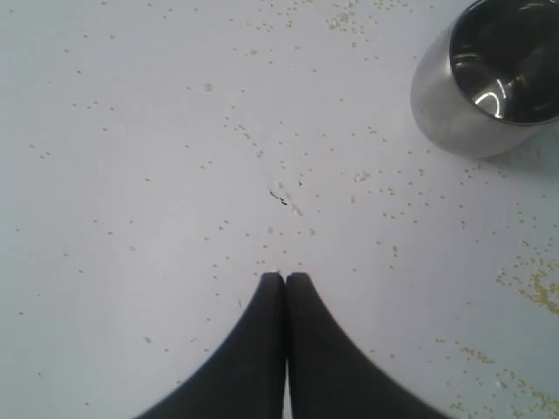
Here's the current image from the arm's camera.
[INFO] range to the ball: no ball visible
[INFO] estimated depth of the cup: 26.3 cm
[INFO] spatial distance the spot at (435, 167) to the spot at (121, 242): 20.3 cm
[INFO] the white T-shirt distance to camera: not in this picture
